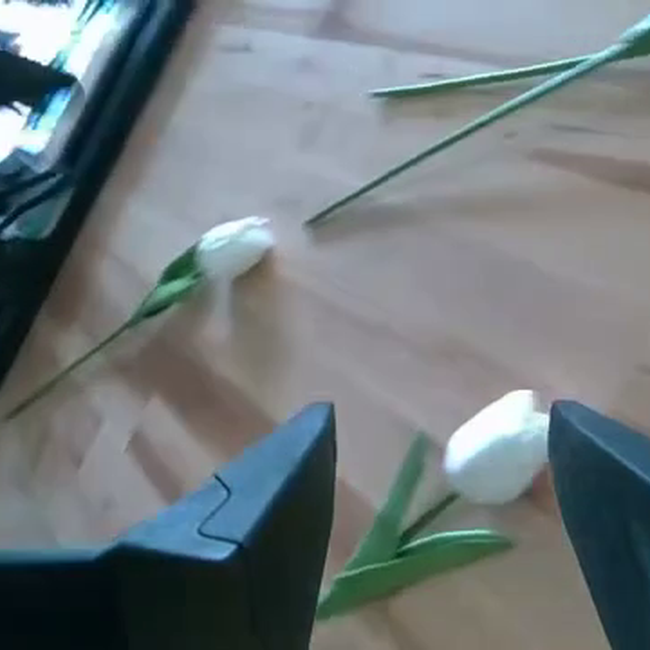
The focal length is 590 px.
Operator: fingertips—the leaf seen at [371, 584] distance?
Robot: 180mm
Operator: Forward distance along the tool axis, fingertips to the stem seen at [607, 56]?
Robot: 181mm
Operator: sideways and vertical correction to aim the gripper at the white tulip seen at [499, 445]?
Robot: 25mm to the right and 58mm down
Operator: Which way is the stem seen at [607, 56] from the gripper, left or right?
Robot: right
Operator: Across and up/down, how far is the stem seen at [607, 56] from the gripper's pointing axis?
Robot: 78mm to the right and 76mm up
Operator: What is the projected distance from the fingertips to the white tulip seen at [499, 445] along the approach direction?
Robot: 86mm
